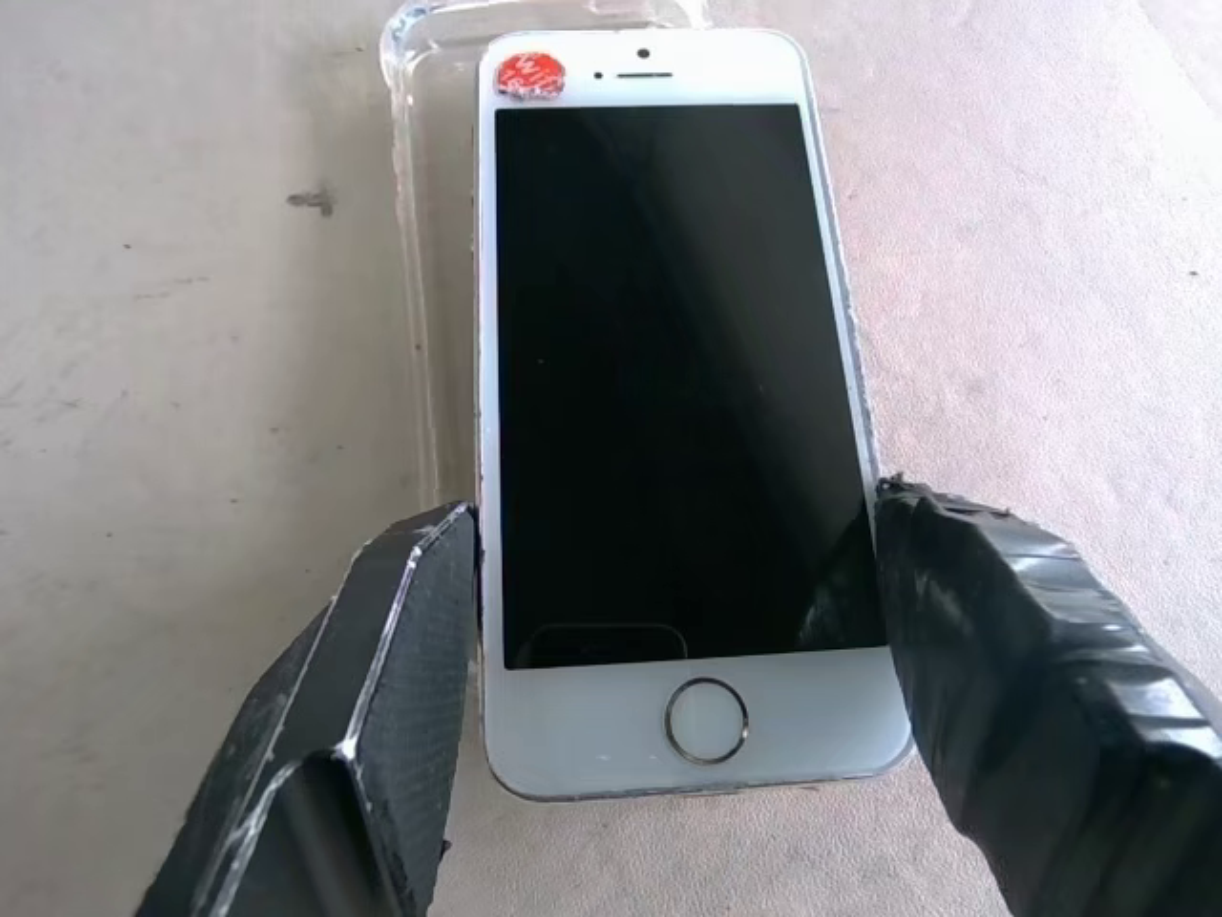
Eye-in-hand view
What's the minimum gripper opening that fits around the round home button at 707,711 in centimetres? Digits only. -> 1.0
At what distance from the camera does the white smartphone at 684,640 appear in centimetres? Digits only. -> 9.5
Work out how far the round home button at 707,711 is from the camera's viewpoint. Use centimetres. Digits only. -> 9.2
